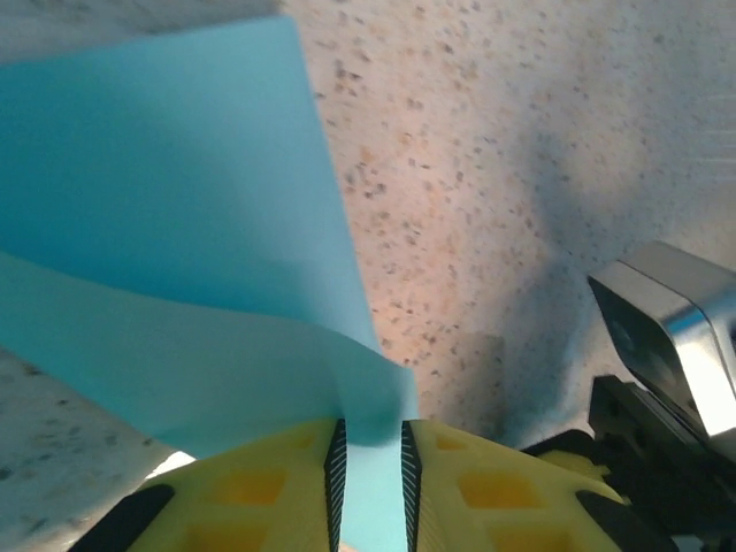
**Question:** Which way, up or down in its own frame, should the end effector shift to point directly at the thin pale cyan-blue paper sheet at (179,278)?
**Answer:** up

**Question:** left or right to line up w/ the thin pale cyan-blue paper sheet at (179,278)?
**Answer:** left

